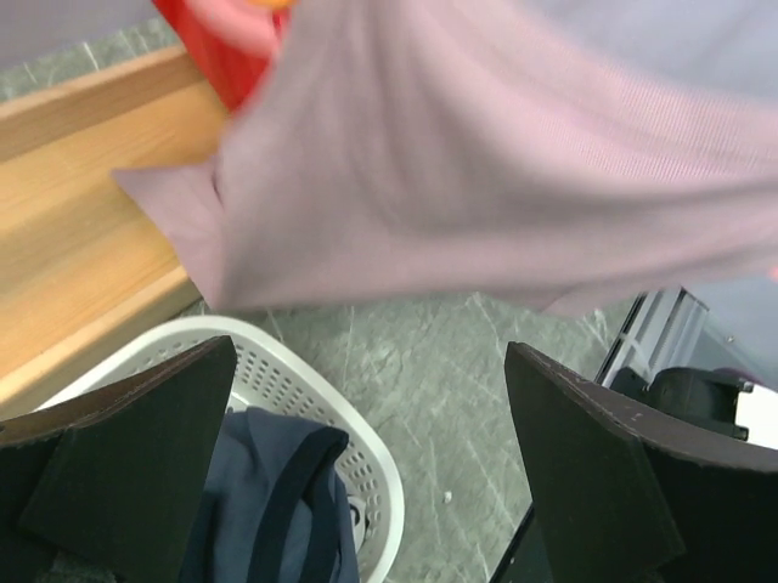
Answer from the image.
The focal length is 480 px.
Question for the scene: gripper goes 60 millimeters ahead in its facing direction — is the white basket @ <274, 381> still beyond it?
yes
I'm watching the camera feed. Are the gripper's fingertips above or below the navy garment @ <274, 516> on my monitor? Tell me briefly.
In the picture, the gripper's fingertips are above the navy garment @ <274, 516>.
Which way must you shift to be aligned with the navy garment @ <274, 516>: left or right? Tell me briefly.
Looks like left.
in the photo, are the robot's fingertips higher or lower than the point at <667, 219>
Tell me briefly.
In the photo, the robot's fingertips appear lower than the point at <667, 219>.
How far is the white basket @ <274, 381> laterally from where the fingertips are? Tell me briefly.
88 millimeters to the left, more or less.
